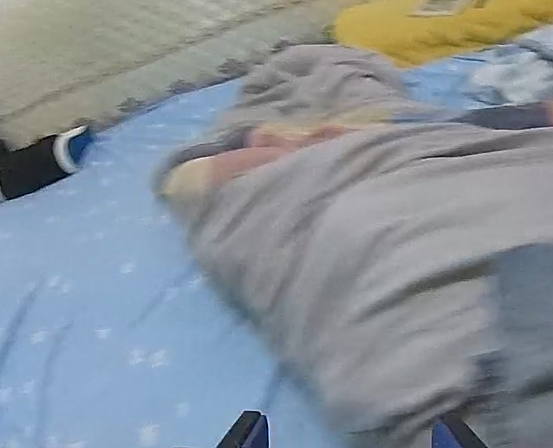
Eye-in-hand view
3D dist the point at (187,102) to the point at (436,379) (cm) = 135.4
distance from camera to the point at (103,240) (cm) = 112.5
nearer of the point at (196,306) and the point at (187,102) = point at (196,306)
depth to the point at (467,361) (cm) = 35.2
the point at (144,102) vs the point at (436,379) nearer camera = point at (436,379)
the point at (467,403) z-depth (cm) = 34.7
